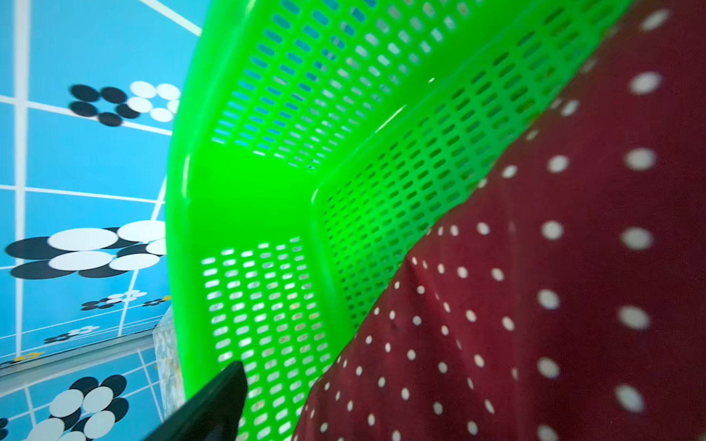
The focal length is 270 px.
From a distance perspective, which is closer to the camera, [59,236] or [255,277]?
[255,277]

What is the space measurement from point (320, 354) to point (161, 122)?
0.711 ft

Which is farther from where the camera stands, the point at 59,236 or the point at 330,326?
the point at 59,236

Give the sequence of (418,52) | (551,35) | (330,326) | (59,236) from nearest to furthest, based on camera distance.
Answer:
(551,35) → (418,52) → (330,326) → (59,236)

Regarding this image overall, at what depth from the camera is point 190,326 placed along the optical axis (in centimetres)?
17.1

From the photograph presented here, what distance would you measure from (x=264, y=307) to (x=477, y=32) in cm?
20.9

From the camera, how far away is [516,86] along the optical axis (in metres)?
0.13

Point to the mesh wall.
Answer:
[261,196]

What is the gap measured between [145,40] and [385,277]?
0.692ft

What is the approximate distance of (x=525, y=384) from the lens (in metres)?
0.06

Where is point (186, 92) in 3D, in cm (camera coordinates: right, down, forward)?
(-9.3, -6.7, 15.7)

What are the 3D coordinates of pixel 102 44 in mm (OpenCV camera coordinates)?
(-152, -99, 173)

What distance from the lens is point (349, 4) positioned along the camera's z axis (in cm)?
13.5

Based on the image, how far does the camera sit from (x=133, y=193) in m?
0.29

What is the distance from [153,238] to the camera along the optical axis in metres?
0.37

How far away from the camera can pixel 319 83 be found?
166mm

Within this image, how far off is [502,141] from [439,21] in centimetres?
7.0

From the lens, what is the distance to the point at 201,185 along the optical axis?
18.9cm
